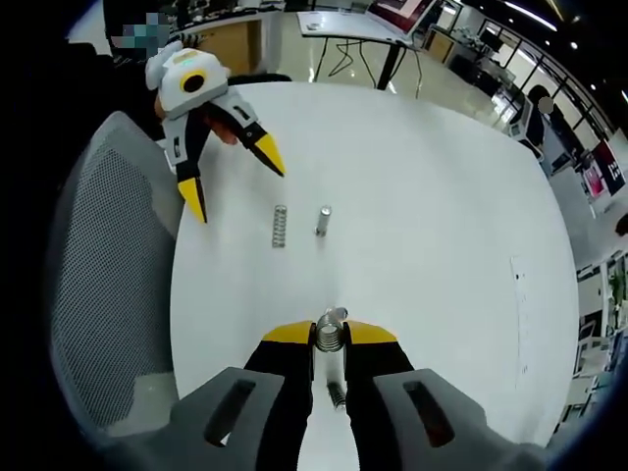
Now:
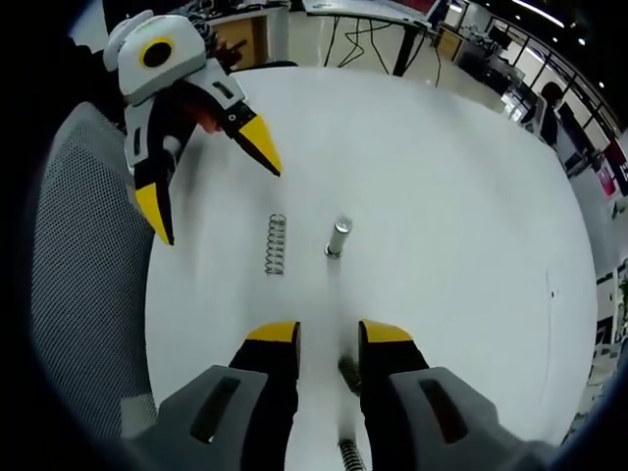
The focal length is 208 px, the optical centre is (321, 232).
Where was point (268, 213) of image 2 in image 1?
[274, 205]
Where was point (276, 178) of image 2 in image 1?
[280, 178]
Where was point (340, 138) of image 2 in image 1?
[328, 148]
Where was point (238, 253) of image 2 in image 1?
[252, 233]
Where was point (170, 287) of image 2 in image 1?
[195, 261]
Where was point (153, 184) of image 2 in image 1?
[193, 179]
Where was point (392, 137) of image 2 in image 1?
[370, 147]
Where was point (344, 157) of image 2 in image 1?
[331, 163]
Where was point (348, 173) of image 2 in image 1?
[334, 175]
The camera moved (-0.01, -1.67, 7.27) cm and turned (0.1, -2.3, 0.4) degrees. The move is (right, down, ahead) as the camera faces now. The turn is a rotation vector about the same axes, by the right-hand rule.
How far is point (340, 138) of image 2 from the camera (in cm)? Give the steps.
Match in image 1: (328, 148)
Lens distortion: too large to triangulate
Depth by eye ~ 24.4 cm
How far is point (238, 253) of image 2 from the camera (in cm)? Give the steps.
Match in image 1: (252, 233)
Lens distortion: small
Without the rotation = (252, 233) rotated by (-0.1, 2.3, -0.4) degrees = (261, 234)
Shift in x = 261 - 238 = 23 px
Pixels from centre = 261 - 321 = -60 px
Depth = (focal length * move right - pixels from centre * move ahead) / shift = (208 * (-0.01) - (-60) * 7.27) / 23 = (-2.08 - (-436.2)) / 23 = 434.12 / 23 = 18.9 cm
